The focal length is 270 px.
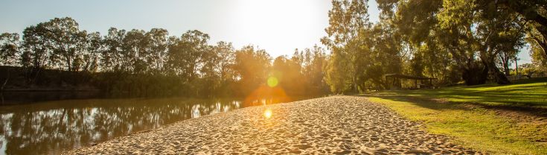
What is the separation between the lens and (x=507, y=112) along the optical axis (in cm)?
1262

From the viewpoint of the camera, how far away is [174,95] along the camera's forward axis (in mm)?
66188

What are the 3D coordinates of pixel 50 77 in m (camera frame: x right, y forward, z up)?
(-60.39, 74.12, 0.10)

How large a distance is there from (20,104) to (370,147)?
42289 mm

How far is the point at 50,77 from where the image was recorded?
74.2 metres

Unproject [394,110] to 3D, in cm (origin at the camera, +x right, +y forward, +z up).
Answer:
(786, 1788, -216)

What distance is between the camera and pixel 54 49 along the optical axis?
7050 cm

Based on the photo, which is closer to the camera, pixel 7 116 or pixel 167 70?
pixel 7 116

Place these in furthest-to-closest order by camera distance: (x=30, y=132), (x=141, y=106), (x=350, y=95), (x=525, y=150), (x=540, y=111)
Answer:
(x=350, y=95)
(x=141, y=106)
(x=30, y=132)
(x=540, y=111)
(x=525, y=150)

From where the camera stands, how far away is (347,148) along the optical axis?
8.33 metres

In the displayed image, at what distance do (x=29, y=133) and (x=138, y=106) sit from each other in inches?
811

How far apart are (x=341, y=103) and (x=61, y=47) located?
3063 inches

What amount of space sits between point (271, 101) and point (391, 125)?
36500 mm

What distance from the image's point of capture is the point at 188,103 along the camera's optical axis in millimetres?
41938

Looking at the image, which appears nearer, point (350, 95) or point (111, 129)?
point (111, 129)

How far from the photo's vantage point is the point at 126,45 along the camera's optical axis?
7138 cm

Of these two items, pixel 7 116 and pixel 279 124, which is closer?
pixel 279 124

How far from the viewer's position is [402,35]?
934 inches

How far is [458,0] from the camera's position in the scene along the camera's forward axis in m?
12.5

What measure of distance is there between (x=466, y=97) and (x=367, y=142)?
607 inches

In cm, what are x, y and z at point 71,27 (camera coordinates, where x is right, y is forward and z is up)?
(-5231, 7081, 1298)

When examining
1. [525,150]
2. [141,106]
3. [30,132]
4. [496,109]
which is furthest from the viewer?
[141,106]

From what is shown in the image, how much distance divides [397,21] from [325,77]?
117ft
